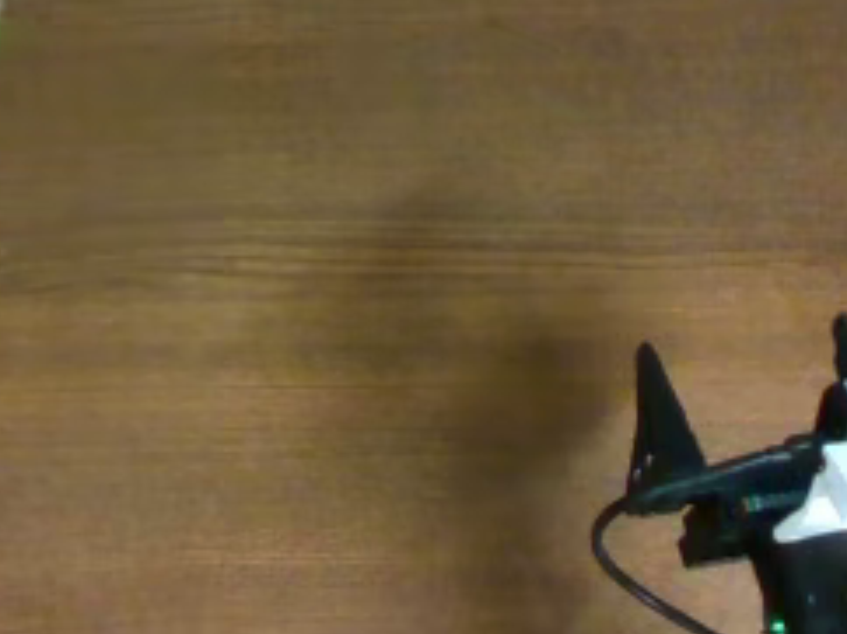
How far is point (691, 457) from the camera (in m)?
0.705
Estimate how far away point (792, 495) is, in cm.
69.7
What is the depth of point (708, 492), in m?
0.709
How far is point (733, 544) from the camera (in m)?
0.723
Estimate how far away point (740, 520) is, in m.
0.693
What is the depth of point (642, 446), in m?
0.757
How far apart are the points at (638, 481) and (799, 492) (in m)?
0.076
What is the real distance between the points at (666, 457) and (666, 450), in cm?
0.4
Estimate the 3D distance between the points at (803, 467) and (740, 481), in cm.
3.0
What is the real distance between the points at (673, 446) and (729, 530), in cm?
4.3
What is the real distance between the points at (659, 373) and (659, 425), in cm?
3.2
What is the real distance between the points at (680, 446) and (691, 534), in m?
0.053
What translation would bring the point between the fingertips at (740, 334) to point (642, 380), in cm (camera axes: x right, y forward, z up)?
-4.9, -0.8, -2.1
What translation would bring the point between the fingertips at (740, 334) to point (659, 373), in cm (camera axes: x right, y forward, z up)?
-4.6, -2.6, -1.6
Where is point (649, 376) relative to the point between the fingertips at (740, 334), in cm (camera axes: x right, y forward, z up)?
-4.9, -2.0, -1.8
